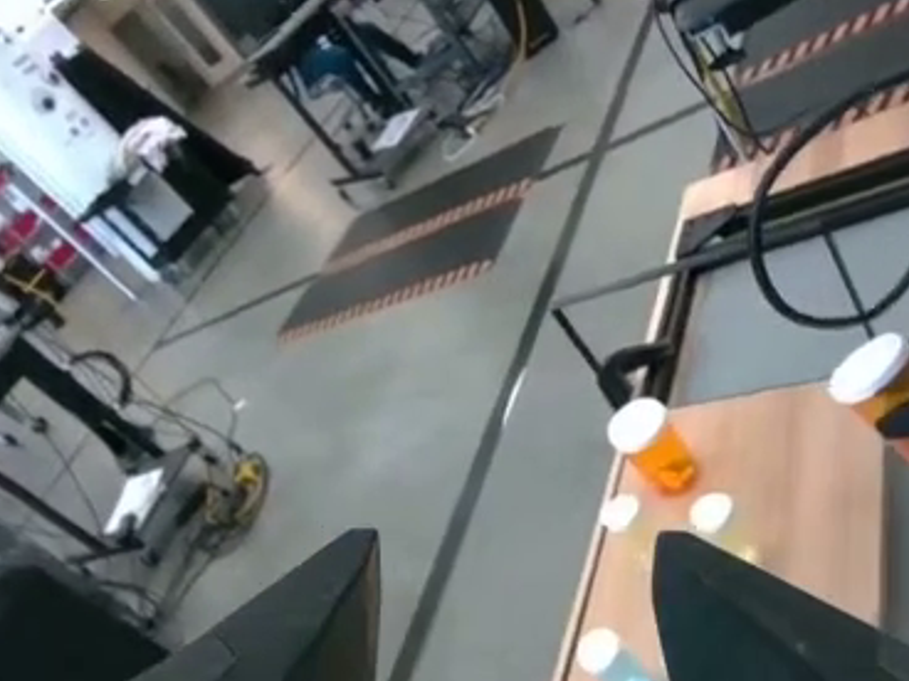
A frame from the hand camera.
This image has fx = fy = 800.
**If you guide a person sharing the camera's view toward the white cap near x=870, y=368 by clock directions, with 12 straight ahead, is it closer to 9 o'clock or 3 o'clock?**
3 o'clock.

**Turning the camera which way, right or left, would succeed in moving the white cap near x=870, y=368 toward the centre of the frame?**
Right.

